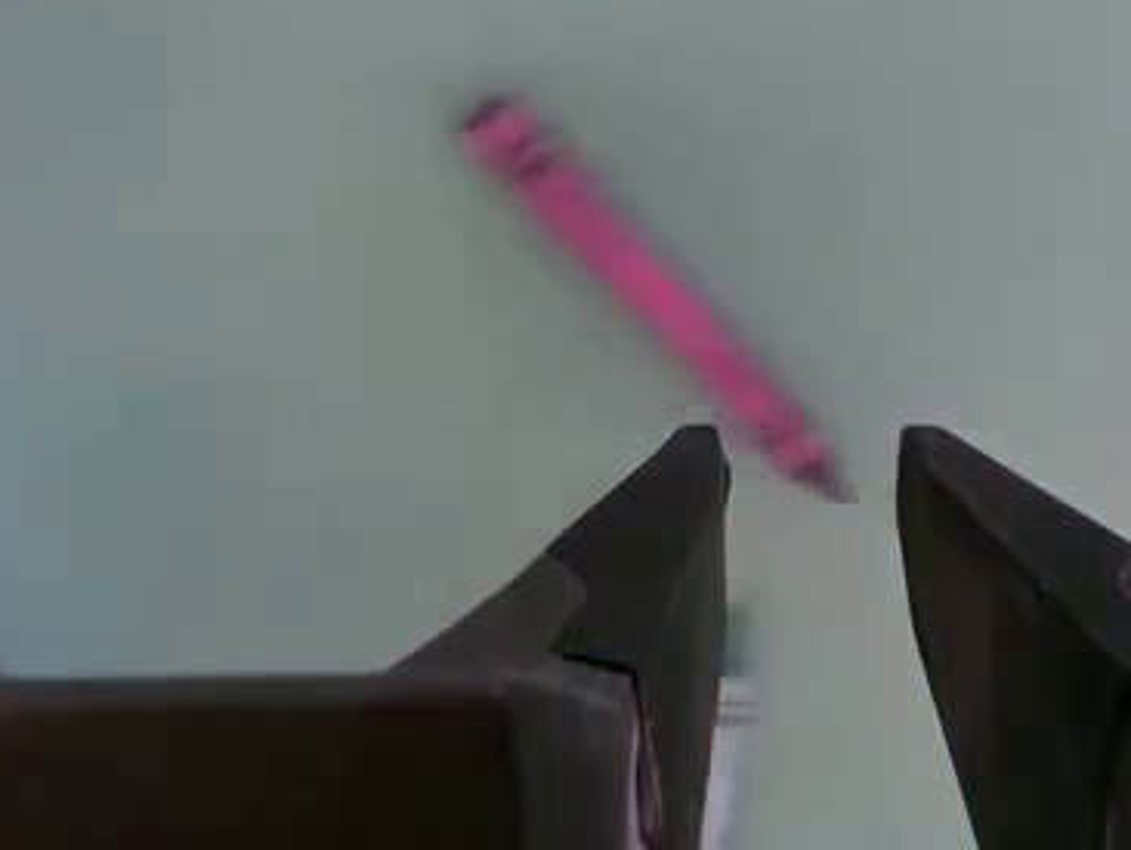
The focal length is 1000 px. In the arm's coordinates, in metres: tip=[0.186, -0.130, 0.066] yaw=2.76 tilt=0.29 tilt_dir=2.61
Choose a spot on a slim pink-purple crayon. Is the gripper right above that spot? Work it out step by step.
Slim pink-purple crayon: pixel (653, 301)
Spot straight below the gripper: (684, 295)
Gap right in the image ≈ -0.005 m
Gap up in the image ≈ -0.001 m
Image right, in the arm's axes = (cos(yaw), sin(yaw)) = (cos(2.76), sin(2.76)) = (-0.928, 0.372)
Image up, in the arm's axes = (-sin(yaw), cos(yaw)) = (-0.372, -0.928)
Move = gap right · image right + gap up · image up = -0.005 · (-0.928, 0.372) + (-0.001) · (-0.372, -0.928) = (0.005, -0.001) m
New position = tip + move = (0.186, -0.130) + (0.005, -0.001) = (0.191, -0.131) m
Length of the move = √(0.005² + (-0.001)²) = 0.005 m
Lined up (within 0.02 m)? 0.005 < 0.02, so yes
